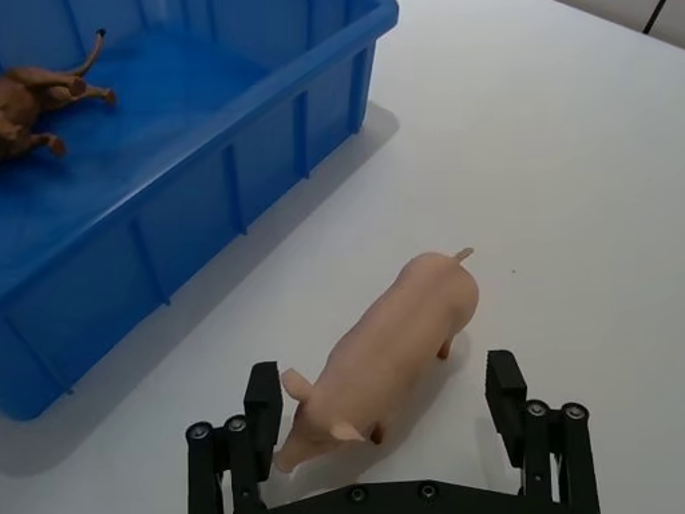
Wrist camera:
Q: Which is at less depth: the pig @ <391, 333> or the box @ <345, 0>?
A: the pig
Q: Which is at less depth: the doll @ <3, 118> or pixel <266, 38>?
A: the doll @ <3, 118>
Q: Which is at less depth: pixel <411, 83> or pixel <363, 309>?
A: pixel <363, 309>
